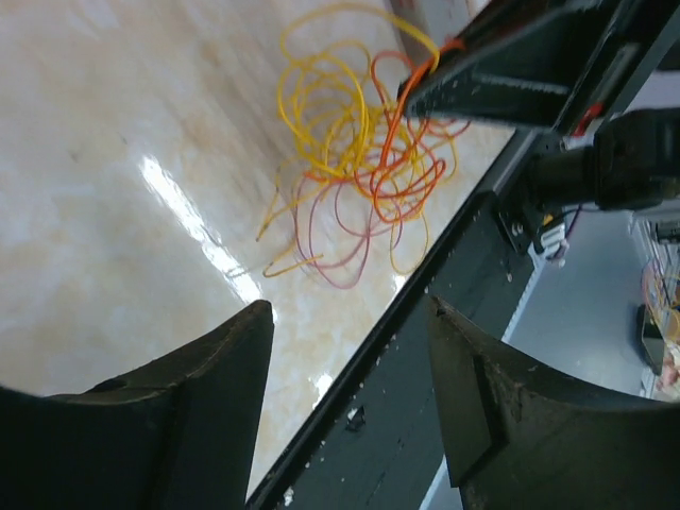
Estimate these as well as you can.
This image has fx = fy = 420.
Query: dist the spot at pixel (477, 323) to the spot at pixel (390, 73)? Give it in cm.
Result: 23.4 centimeters
Query: dist the spot at pixel (601, 251) to the spot at pixel (398, 395)? Give it in cm.
Result: 47.4 centimeters
Query: dist the spot at pixel (329, 84) to the spot at pixel (262, 360)? Give it in cm.
Result: 22.1 centimeters
Query: Find the depth of the spot at pixel (601, 251). Give it in cm.
Result: 62.0 centimeters
Query: Which is farther out, the spot at pixel (329, 84) or the spot at pixel (262, 360)?
Result: The spot at pixel (329, 84)
Query: Report the depth value at the spot at pixel (398, 395). Give it in cm.
Result: 31.7 centimeters
